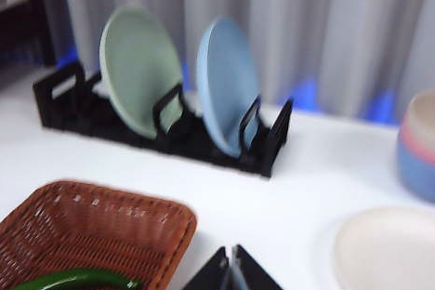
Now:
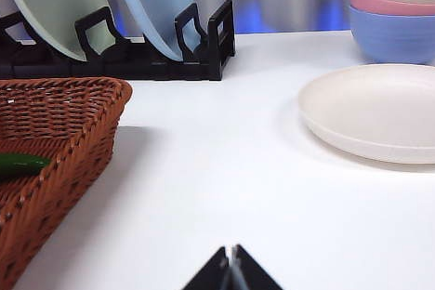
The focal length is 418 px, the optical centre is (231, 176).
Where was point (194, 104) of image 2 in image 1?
[244, 207]
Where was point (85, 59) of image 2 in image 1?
[154, 137]
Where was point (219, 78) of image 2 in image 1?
[270, 174]
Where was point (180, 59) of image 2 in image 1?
[237, 155]
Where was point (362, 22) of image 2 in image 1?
[406, 158]
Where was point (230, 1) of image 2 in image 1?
[290, 103]
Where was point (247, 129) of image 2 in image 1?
[287, 253]
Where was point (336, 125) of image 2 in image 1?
[364, 269]
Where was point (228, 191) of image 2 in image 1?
out of view
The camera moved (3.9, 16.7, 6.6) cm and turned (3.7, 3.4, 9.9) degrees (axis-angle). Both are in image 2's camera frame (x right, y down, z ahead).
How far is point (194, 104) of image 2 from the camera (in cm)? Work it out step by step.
In image 1: (244, 207)
Lens distortion: small
With the camera's turn undone = (244, 207) rotated by (-3.7, -3.4, -9.9) degrees = (227, 234)
Parallax in y = 234 - 104 = 130 px
Pixels from centre = 234 - 176 = 58 px
Depth = (focal length * move down - pixels from centre * move ahead) / parallax = (418 * 16.7 - 58 * 6.6) / 130 = (6980.6 - 382.8) / 130 = 6597.8 / 130 = 50.8 cm
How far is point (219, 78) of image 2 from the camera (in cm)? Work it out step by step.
In image 1: (270, 174)
Lens distortion: small
With the camera's turn undone = (270, 174) rotated by (-3.7, -3.4, -9.9) degrees = (247, 196)
Parallax in y = 196 - 78 = 118 px
Pixels from centre = 196 - 176 = 20 px
Depth = (focal length * move down - pixels from centre * move ahead) / parallax = (418 * 16.7 - 20 * 6.6) / 118 = (6980.6 - 132) / 118 = 6848.6 / 118 = 58.0 cm
